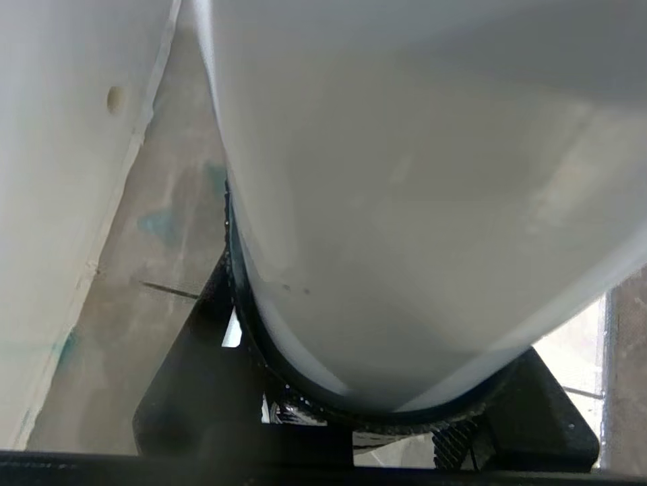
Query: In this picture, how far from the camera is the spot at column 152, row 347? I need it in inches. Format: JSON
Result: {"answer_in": 9.9}
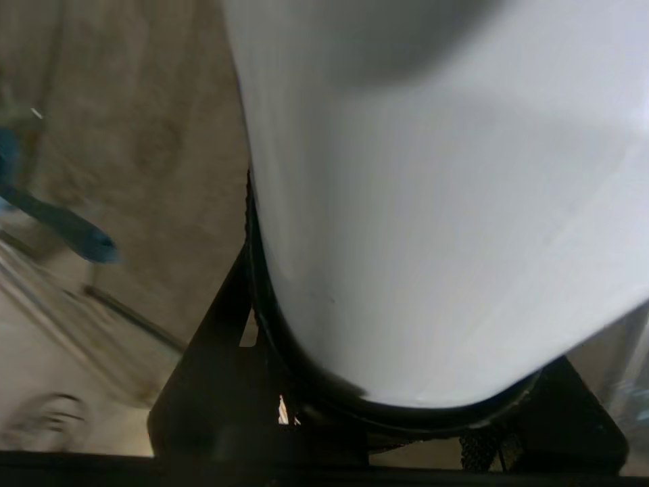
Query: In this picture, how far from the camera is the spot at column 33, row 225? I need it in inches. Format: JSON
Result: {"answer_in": 19.8}
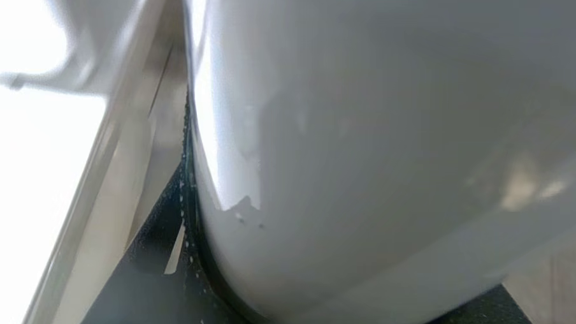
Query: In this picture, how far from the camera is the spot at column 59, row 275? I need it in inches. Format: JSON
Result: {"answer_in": 7.4}
